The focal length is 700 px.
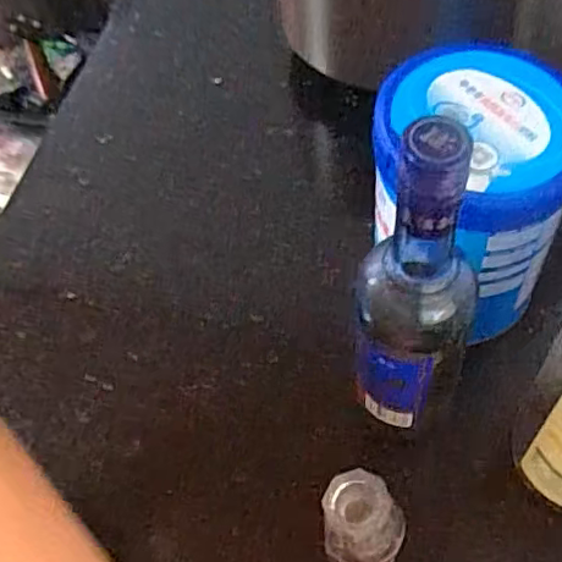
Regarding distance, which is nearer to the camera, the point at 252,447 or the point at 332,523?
the point at 332,523

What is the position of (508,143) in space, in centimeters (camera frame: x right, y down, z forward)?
(13.4, -8.1, 39.8)

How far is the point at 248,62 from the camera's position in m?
0.686

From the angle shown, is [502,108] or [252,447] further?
[252,447]

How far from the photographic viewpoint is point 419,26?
1.886ft

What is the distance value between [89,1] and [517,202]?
1347 millimetres

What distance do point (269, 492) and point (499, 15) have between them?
1.412 ft

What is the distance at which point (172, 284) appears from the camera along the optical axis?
581mm

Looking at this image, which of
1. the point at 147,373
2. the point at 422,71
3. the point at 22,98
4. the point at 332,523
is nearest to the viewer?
the point at 332,523

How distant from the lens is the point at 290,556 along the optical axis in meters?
0.607

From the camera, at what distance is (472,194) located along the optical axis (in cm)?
37.5

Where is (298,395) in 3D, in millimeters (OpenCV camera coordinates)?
(17, 92, 564)

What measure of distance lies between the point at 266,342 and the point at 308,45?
0.908ft

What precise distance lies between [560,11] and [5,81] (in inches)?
57.60

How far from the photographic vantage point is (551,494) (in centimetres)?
42.6

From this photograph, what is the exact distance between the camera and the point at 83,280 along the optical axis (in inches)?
23.13

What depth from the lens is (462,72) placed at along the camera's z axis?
42.6cm

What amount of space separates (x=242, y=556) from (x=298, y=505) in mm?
64

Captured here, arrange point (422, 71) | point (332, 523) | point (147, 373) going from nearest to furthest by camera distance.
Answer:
point (332, 523)
point (422, 71)
point (147, 373)

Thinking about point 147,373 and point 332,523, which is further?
point 147,373

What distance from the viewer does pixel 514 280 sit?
1.466 ft

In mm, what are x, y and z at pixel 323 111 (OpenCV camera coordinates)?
(44, -157, 668)

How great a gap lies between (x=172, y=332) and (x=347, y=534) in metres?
0.234
